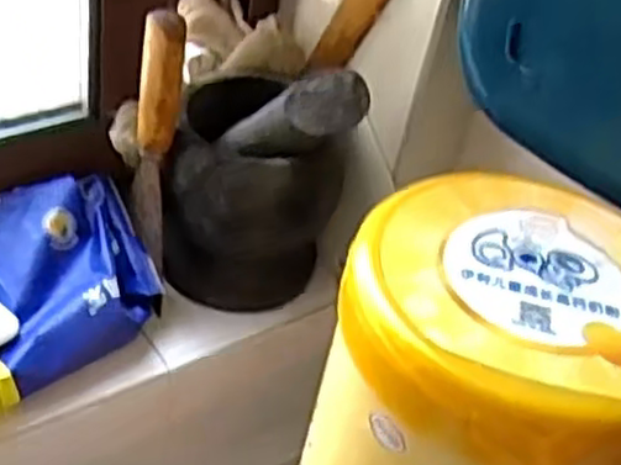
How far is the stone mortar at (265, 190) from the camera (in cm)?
55.8
